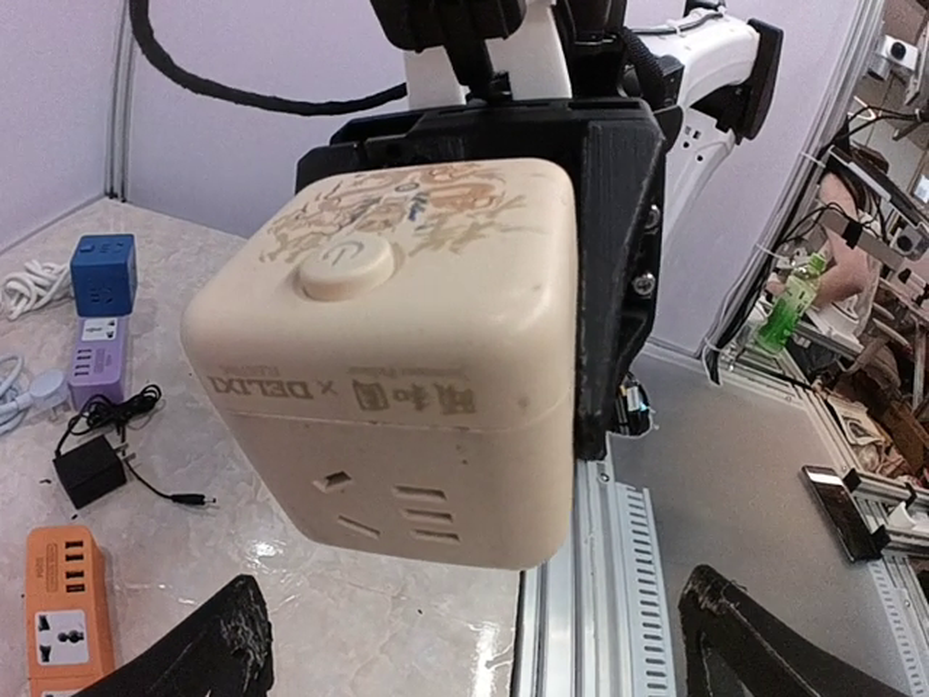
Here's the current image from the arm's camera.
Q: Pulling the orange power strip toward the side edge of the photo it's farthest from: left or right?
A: right
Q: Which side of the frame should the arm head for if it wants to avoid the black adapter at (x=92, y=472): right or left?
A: right
